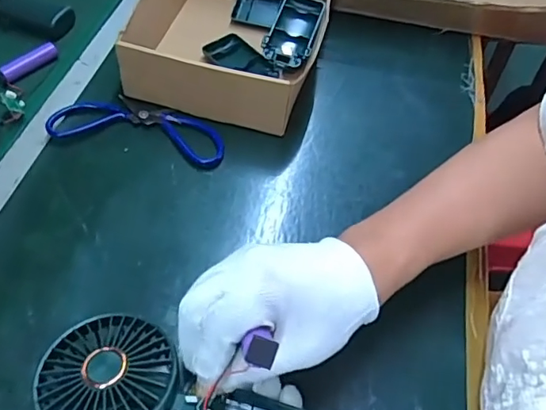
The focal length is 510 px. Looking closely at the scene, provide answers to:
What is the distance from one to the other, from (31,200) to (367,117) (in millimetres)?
330

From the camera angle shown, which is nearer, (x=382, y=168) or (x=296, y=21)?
(x=382, y=168)

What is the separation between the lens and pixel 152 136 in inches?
19.09

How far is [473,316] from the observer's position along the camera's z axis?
0.417m

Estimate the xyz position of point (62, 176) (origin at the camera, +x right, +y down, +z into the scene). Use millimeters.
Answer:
(-191, -26, 450)

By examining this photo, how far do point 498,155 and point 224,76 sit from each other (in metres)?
0.230

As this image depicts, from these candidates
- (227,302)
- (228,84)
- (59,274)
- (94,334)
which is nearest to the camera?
(227,302)

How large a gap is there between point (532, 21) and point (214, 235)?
0.430 m

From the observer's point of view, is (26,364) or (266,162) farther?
(266,162)

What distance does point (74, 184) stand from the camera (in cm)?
44.8

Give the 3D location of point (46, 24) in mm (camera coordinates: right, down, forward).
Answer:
(-265, -211, 561)

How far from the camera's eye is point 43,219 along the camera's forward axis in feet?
1.384

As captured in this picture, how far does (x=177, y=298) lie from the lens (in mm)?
403

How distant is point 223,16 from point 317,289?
0.402 meters

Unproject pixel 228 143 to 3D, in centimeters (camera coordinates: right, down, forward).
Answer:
(-4.4, -6.0, 49.5)

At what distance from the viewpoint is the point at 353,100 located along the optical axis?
53.5 cm

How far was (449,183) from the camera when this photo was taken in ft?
1.253

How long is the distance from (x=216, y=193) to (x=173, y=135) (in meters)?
0.077

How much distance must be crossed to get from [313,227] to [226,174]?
95mm

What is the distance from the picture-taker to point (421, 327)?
424mm

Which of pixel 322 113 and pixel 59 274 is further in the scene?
pixel 322 113

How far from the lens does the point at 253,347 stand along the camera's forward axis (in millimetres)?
295

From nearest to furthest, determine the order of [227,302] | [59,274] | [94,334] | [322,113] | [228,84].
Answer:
[227,302], [94,334], [59,274], [228,84], [322,113]
